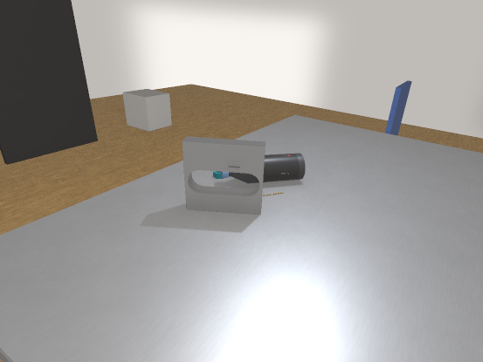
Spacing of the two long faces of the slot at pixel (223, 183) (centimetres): 4.8
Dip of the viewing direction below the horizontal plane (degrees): 26
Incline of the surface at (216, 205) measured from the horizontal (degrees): 90
